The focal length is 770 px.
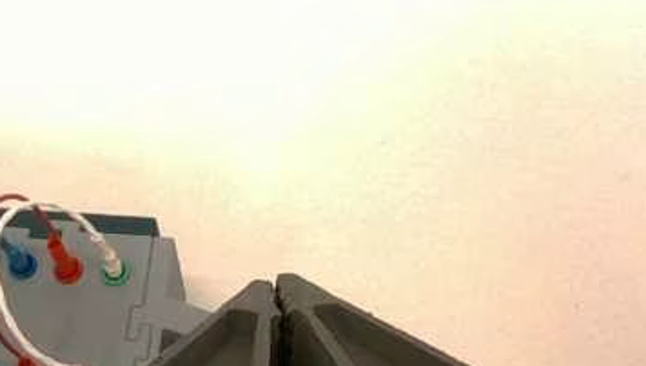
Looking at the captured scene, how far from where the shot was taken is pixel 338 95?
1.760 feet

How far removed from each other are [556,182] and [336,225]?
0.14 m

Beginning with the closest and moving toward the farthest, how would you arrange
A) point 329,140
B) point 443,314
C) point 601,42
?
point 443,314, point 329,140, point 601,42

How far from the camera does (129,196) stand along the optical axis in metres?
0.48

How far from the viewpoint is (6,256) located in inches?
14.31

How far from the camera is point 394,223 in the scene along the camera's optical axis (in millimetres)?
489

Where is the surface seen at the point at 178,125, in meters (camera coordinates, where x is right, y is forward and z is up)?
(-0.098, 0.515, 0.039)

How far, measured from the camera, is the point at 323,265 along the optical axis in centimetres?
47.1

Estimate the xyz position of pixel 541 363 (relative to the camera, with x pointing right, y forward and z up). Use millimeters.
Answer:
(120, 451, -101)

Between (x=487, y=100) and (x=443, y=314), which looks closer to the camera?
(x=443, y=314)

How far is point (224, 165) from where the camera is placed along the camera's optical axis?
1.643 feet

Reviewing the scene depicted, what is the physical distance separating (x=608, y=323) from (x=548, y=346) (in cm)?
3.9

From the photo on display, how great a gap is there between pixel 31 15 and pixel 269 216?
24.7 centimetres

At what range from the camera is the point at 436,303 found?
46.4 cm

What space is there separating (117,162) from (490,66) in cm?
26.8

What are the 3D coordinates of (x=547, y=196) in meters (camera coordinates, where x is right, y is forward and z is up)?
(0.139, 0.506, -0.008)

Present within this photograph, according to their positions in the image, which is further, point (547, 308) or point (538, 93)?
point (538, 93)

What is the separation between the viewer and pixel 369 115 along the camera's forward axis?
53.0 cm

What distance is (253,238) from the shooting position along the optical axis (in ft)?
1.56

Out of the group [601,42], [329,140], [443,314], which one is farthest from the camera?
[601,42]

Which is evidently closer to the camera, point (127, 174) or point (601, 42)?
point (127, 174)

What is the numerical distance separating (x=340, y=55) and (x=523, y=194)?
15.8cm

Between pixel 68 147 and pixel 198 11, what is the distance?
146mm
